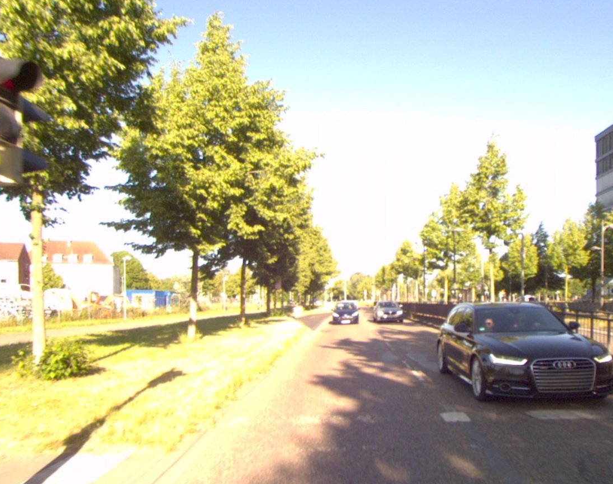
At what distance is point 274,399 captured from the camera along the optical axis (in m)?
8.38

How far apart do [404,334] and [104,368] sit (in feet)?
42.5

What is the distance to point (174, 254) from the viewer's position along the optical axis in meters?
22.2

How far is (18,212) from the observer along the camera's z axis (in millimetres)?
12631

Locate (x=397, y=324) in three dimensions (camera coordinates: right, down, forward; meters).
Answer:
(5.56, 5.00, 29.80)

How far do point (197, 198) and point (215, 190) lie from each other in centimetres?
102

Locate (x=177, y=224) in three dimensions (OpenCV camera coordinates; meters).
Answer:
(-4.58, -0.54, 19.03)

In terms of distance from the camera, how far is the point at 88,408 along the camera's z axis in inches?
308

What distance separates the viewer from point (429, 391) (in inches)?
335

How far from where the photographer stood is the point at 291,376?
10970mm

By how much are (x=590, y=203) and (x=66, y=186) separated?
6098 centimetres

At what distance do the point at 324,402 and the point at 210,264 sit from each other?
74.4ft

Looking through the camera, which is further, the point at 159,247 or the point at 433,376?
the point at 159,247

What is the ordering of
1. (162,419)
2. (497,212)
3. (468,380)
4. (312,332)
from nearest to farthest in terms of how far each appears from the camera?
1. (162,419)
2. (468,380)
3. (497,212)
4. (312,332)

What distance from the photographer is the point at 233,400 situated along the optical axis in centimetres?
796

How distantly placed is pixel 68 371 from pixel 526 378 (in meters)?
8.82

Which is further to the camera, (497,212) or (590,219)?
(590,219)

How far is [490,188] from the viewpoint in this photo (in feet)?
66.6

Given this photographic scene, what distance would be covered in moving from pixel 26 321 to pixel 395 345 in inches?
839

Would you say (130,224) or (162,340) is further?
(162,340)

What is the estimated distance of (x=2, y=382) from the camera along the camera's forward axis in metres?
11.0

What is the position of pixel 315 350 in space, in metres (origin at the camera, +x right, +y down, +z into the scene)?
(0.36, 3.63, 16.63)

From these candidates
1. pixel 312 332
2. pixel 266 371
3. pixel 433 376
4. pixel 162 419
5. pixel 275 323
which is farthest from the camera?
pixel 275 323
